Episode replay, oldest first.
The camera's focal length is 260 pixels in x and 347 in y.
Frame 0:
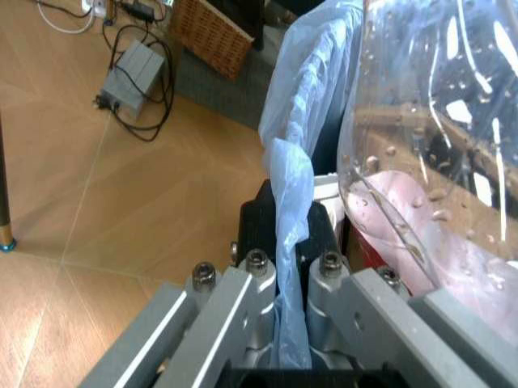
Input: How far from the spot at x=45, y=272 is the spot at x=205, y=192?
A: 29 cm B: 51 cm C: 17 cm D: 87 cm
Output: B: 51 cm
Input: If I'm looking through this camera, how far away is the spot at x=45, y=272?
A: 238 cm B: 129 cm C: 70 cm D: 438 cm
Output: C: 70 cm
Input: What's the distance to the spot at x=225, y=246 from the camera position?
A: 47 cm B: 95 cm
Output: B: 95 cm
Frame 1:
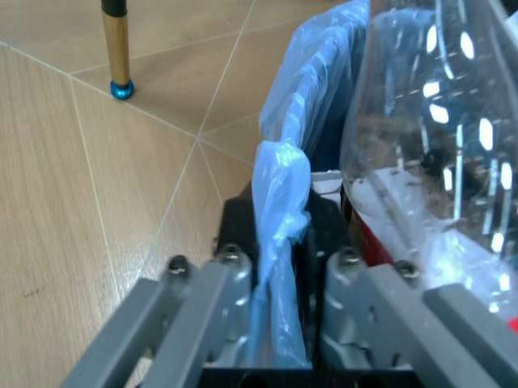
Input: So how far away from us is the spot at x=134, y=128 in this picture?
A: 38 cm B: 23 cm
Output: A: 38 cm
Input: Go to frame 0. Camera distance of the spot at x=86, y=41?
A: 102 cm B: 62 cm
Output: A: 102 cm
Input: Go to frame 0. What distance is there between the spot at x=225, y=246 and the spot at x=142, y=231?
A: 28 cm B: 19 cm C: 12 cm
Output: A: 28 cm
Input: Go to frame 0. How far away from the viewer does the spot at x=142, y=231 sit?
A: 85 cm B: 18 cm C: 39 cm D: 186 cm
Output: A: 85 cm
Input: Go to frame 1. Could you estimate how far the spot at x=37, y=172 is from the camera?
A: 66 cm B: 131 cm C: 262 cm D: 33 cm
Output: D: 33 cm
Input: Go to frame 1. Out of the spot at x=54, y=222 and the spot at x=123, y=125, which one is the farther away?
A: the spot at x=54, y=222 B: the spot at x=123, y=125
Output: B: the spot at x=123, y=125
